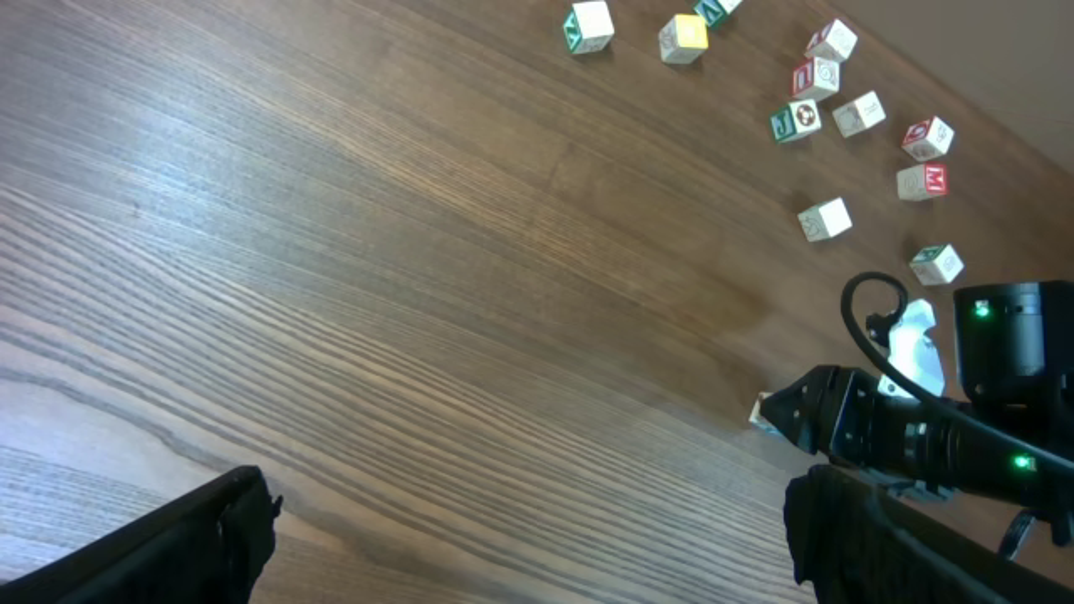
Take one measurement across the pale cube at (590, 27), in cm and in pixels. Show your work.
Real size ≈ 4.1 cm
Edge pixels: (564, 27), (613, 27)
Size in the image = 613 − 564 = 49 px
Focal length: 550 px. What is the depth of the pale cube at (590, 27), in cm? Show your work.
Distance from the camera = focal length × real size / size in the image = 550 × 4.1 / 49 = 46.0 cm
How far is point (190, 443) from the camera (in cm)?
37.3
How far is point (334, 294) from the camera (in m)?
0.407
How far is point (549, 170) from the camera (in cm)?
46.4
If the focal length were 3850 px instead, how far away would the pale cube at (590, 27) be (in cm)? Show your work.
Distance from the camera = focal length × real size / size in the image = 3850 × 4.1 / 49 = 322.1 cm
